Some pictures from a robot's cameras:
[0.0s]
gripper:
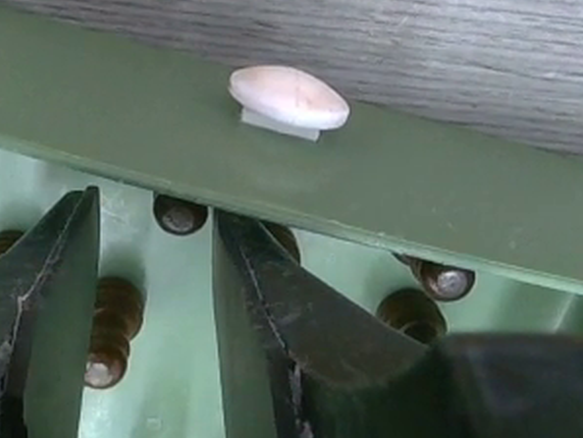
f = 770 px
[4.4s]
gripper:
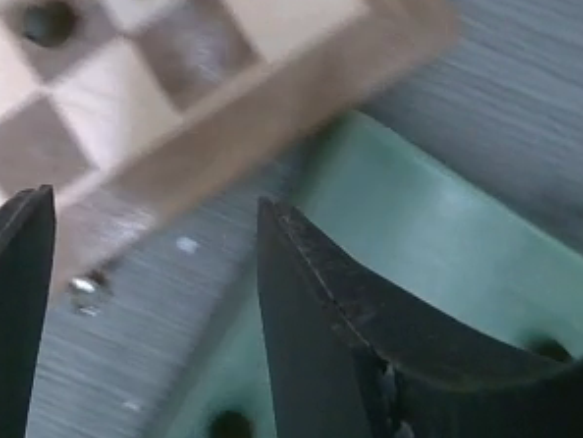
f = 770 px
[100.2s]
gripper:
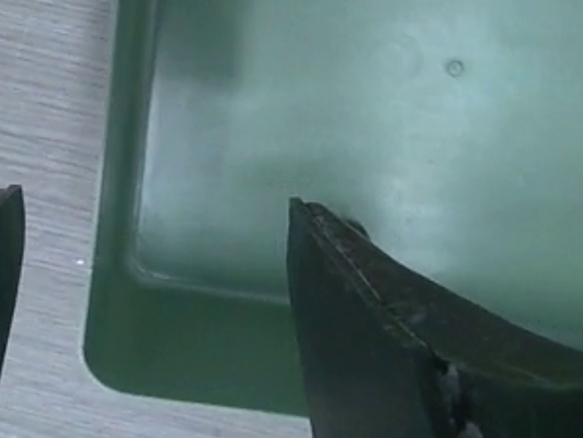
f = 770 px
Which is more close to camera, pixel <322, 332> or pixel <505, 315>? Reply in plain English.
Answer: Should be pixel <322, 332>.
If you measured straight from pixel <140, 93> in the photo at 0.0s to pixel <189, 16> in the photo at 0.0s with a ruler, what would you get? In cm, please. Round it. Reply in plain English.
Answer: That's roughly 4 cm.
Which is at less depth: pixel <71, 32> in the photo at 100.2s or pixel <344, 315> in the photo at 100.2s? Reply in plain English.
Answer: Should be pixel <344, 315> in the photo at 100.2s.
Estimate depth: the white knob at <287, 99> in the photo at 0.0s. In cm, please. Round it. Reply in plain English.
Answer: 13 cm, roughly.
